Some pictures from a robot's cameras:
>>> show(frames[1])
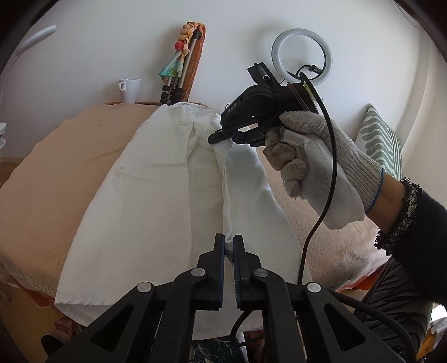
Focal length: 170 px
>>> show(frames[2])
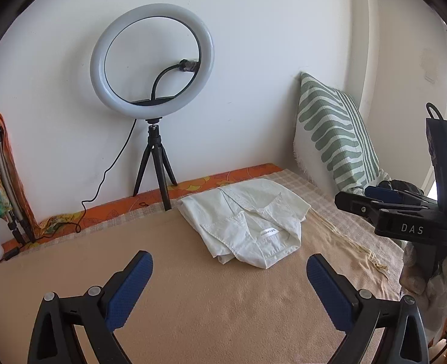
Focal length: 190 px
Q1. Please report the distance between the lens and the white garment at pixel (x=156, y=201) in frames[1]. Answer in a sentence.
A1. From where the picture was taken, the white garment at pixel (x=156, y=201) in frames[1] is about 17.5 cm away.

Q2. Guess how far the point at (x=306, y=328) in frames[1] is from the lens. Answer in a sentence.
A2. The distance between the lens and the point at (x=306, y=328) in frames[1] is 4.8 cm.

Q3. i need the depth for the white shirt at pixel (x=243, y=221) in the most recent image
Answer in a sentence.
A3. Relative to the camera, the white shirt at pixel (x=243, y=221) in the most recent image sits at a depth of 37.7 cm.

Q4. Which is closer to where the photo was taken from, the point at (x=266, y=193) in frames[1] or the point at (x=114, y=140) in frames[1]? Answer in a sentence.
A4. Of the point at (x=266, y=193) in frames[1] and the point at (x=114, y=140) in frames[1], the one in front from the camera's view is the point at (x=266, y=193) in frames[1].

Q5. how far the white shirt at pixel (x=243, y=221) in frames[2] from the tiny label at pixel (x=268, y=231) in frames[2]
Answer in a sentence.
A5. The Euclidean distance from the white shirt at pixel (x=243, y=221) in frames[2] to the tiny label at pixel (x=268, y=231) in frames[2] measures 5.6 cm.

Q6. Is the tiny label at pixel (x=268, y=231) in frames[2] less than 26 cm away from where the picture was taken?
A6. Nope

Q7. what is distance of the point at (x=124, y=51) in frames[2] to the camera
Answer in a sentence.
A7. The point at (x=124, y=51) in frames[2] sits 27.7 cm from the camera.

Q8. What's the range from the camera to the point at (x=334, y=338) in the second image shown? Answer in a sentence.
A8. The camera's distance to the point at (x=334, y=338) in the second image shown comes out to 16.4 cm.

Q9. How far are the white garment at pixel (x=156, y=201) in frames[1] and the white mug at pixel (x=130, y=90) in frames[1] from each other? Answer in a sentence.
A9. The segment joining the white garment at pixel (x=156, y=201) in frames[1] and the white mug at pixel (x=130, y=90) in frames[1] has a length of 50.5 cm.

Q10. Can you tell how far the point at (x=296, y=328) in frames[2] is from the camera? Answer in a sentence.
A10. From the lens, the point at (x=296, y=328) in frames[2] is about 19.0 cm away.

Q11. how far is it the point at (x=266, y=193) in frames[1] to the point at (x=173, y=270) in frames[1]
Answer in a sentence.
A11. Going straight from the point at (x=266, y=193) in frames[1] to the point at (x=173, y=270) in frames[1] covers 13.7 cm.

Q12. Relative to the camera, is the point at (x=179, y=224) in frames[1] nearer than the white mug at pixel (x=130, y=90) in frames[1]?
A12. Yep

